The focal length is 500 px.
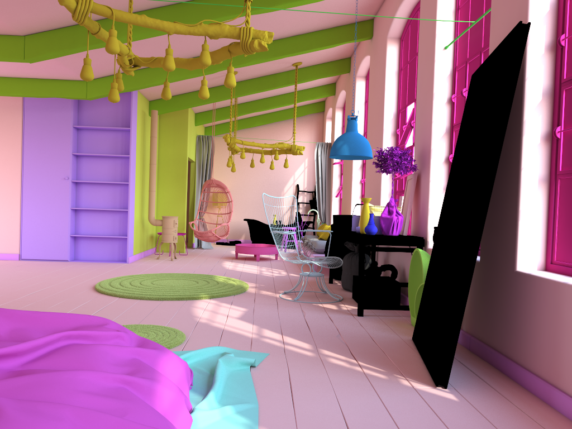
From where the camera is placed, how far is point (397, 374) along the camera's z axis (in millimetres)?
3236

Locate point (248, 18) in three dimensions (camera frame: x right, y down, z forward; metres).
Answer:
(-0.30, -1.61, 3.96)

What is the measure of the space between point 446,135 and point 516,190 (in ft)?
6.08

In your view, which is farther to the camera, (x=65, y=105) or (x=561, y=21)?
(x=65, y=105)

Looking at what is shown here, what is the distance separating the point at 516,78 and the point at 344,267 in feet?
12.9

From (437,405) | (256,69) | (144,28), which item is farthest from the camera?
(256,69)

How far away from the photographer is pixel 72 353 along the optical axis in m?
2.17

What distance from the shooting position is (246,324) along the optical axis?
14.7 ft

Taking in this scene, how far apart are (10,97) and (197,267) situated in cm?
430

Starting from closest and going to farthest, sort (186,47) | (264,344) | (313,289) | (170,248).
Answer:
(264,344)
(313,289)
(186,47)
(170,248)

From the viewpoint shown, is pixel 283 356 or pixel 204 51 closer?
pixel 283 356

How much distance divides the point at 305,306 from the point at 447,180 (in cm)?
198

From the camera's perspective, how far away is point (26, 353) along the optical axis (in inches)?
82.4

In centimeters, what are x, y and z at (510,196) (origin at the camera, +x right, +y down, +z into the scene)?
(152, -16, 336)

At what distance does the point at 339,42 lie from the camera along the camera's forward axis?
7.89 meters

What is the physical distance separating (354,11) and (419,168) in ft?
10.8

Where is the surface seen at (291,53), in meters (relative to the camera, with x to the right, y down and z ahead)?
(0.08, -2.65, 7.85)

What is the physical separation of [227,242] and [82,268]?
6204 mm

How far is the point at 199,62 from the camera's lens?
3.94 m

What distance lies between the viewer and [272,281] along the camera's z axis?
23.2 ft

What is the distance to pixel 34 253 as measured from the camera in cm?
850

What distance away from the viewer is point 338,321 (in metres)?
4.71

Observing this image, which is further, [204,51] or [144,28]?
[144,28]
